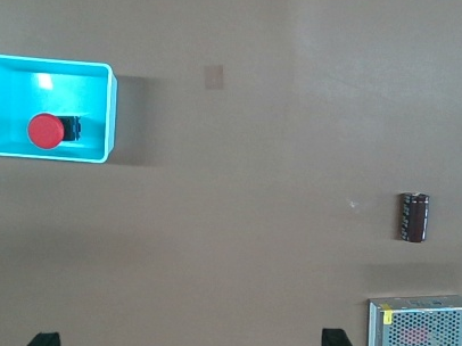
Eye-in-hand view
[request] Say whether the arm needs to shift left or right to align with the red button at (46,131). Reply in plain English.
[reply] The lateral correction needed for the red button at (46,131) is to the left.
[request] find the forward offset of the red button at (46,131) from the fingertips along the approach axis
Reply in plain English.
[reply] Projected onto the approach axis, the distance from the fingertips to the red button at (46,131) comes to 321 mm.
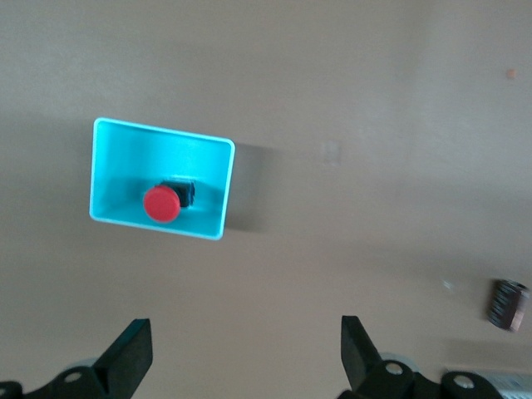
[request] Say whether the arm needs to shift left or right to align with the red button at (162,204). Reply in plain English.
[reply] The lateral correction needed for the red button at (162,204) is to the left.
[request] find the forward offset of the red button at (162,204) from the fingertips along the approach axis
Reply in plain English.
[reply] Projected onto the approach axis, the distance from the fingertips to the red button at (162,204) comes to 178 mm.
